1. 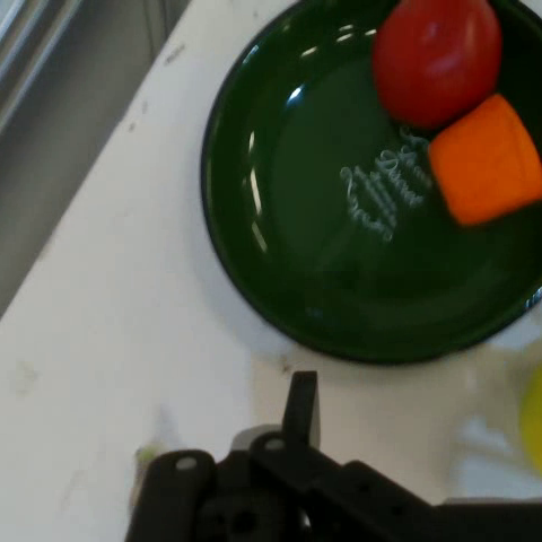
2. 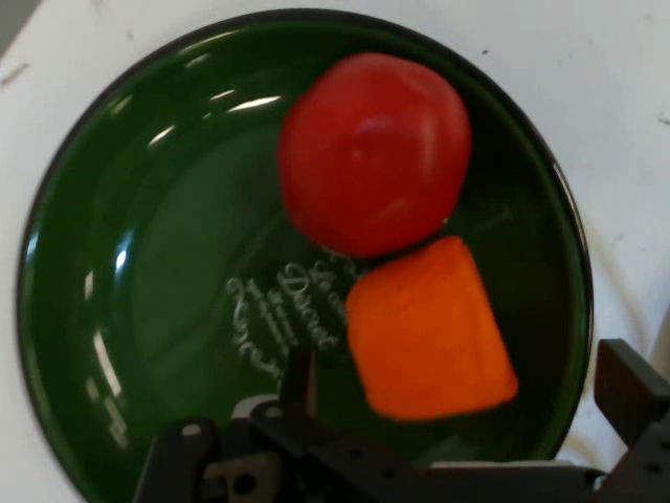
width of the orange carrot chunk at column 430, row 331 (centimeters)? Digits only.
5.0
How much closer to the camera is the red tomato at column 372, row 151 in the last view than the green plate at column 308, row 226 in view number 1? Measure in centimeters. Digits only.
22.2
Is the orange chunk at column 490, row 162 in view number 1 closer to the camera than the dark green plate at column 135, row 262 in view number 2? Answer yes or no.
no
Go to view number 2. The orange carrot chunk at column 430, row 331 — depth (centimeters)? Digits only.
20.9
